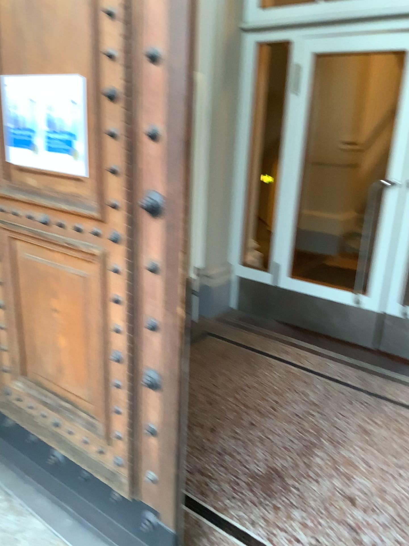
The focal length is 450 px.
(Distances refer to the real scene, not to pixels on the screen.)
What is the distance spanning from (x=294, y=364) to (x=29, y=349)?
187cm

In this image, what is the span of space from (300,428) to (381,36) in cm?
252

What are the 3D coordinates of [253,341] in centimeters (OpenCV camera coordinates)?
(38, 57, 348)

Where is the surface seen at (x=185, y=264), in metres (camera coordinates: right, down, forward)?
(-0.05, -0.01, 1.24)

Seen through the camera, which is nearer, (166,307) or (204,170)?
(166,307)

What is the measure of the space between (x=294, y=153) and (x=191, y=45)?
8.25ft

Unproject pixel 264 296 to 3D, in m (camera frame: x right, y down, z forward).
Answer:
(0.52, 0.25, 3.86)

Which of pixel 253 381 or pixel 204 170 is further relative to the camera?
pixel 204 170

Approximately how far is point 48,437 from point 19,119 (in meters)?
1.27

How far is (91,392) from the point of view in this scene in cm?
171

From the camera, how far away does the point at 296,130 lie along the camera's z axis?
343 cm

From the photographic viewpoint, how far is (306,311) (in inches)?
145

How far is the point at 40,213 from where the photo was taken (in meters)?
1.63

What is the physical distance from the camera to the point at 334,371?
10.1 feet

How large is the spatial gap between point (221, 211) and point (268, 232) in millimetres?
453

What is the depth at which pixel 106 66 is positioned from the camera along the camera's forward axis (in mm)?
1277

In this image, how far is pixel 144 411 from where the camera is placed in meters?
1.50

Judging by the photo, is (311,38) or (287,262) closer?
(311,38)

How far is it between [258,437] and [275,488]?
1.17 feet

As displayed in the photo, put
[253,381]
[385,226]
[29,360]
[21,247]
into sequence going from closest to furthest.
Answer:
1. [21,247]
2. [29,360]
3. [253,381]
4. [385,226]

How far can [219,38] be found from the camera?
132 inches

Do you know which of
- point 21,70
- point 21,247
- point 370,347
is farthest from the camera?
point 370,347

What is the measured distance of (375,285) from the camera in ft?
10.8
